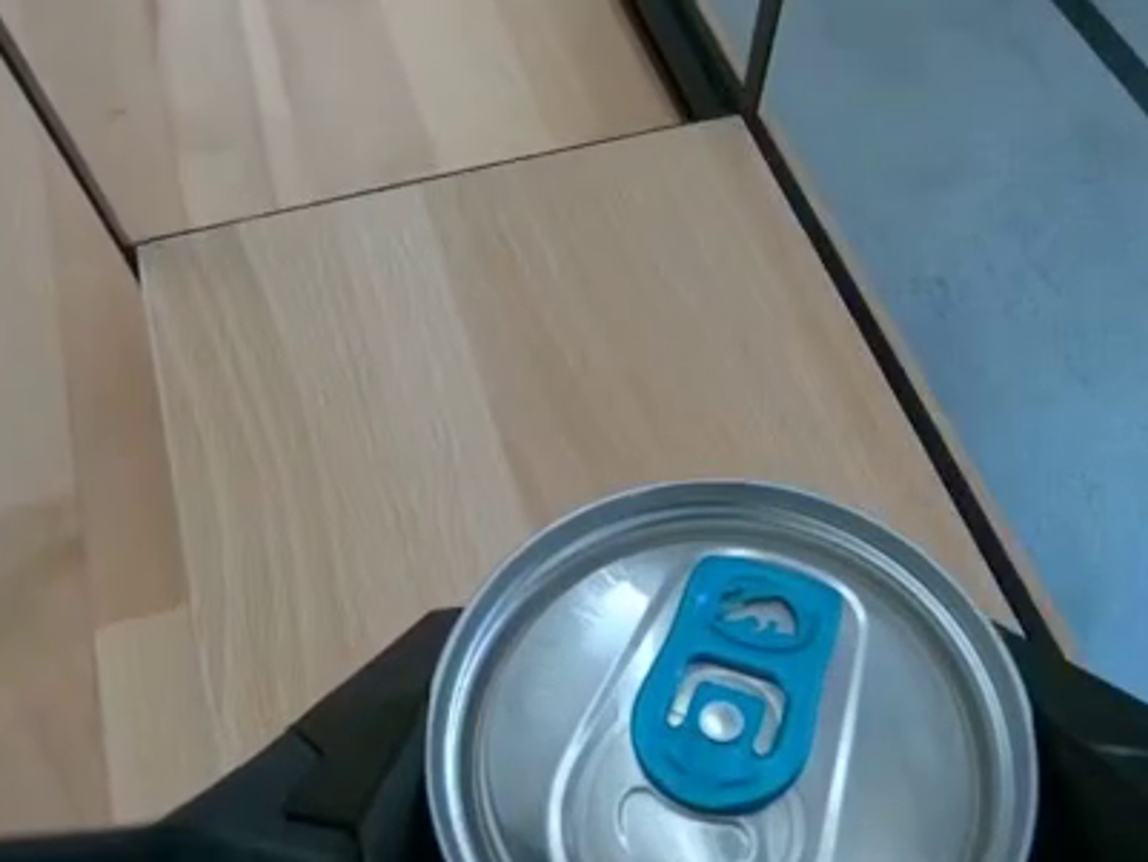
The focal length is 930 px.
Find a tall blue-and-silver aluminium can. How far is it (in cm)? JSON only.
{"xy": [731, 720], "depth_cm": 7.9}
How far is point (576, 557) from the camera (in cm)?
8.8
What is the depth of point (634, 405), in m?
0.256
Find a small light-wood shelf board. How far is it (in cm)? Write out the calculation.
Position in the image: (241, 104)
Opposite edges: (64, 120), (674, 120)
Size in pixels = 674 - 64 = 610 px
Actual size ≈ 23.7 cm
Distance from the camera = focal length × actual size / size in pixels = 930 × 23.7 / 610 = 36.1 cm
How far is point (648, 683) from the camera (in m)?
0.080
